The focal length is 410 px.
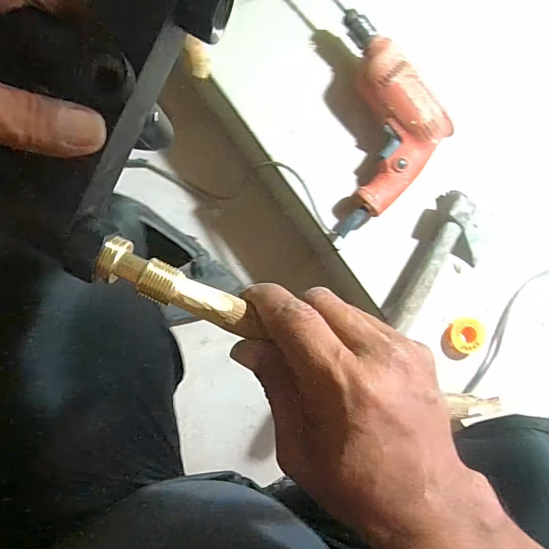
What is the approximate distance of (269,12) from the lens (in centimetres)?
56.8

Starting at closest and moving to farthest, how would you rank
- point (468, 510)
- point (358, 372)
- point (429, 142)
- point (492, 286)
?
point (358, 372)
point (468, 510)
point (429, 142)
point (492, 286)

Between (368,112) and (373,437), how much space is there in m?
0.505

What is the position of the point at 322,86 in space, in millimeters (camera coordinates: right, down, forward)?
(68, -264, 575)

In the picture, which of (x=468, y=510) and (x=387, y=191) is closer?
(x=468, y=510)

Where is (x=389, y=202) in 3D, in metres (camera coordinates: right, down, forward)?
(0.153, -0.095, 0.538)

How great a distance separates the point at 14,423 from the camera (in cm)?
29.1

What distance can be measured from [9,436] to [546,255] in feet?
2.227

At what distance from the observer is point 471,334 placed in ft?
1.878

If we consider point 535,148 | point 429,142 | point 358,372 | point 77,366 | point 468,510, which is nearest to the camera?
point 358,372

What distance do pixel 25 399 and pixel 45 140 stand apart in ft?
0.659

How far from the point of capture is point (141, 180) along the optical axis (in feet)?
2.051

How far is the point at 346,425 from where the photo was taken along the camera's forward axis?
16.7cm

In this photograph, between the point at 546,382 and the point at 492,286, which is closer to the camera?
the point at 492,286

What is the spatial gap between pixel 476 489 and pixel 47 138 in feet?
0.861

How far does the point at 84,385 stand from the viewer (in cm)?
31.4

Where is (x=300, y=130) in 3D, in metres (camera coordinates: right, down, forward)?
(0.038, -0.203, 0.580)

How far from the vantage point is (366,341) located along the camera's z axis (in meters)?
0.188

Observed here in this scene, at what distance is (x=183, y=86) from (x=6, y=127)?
526mm

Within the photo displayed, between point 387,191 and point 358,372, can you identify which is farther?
point 387,191

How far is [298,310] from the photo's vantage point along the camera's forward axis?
0.194 metres

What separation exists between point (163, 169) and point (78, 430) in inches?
18.27

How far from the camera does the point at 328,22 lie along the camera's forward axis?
55.1 centimetres
